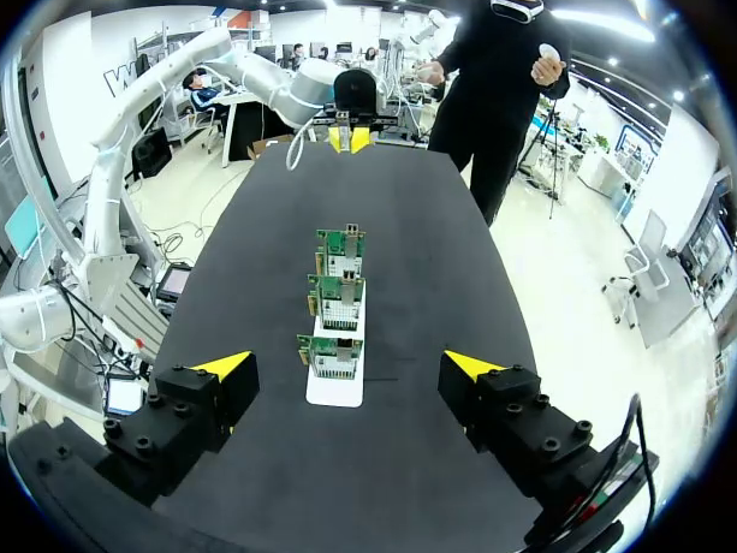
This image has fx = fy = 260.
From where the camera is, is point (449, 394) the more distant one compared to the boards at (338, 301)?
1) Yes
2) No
2
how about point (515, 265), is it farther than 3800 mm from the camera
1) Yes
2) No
2
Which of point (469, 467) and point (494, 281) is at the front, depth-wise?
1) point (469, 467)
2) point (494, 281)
1
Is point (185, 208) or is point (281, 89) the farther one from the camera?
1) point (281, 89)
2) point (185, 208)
2
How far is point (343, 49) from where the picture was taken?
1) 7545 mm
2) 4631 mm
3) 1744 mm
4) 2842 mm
4
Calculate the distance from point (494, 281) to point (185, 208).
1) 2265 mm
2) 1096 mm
1
